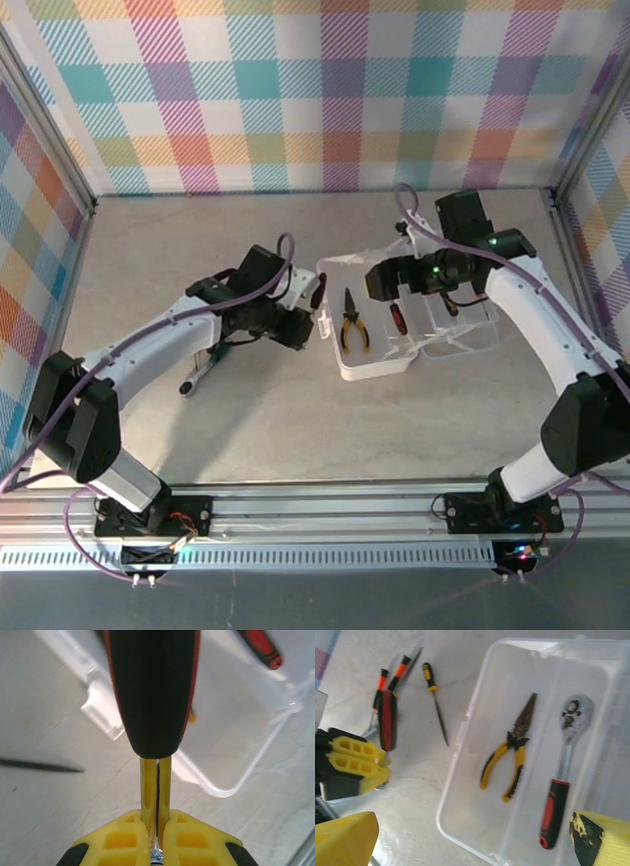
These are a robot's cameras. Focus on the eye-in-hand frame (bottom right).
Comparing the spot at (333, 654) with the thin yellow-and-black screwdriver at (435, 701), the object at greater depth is the spot at (333, 654).
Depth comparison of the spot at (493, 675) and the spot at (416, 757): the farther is the spot at (416, 757).
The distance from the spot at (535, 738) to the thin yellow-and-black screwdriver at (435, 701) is 19.9 centimetres.
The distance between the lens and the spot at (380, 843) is 38.9 centimetres.
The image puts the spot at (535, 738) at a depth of 28.1 centimetres.
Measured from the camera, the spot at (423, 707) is 38.4 centimetres away.
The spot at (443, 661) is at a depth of 37.7 centimetres.
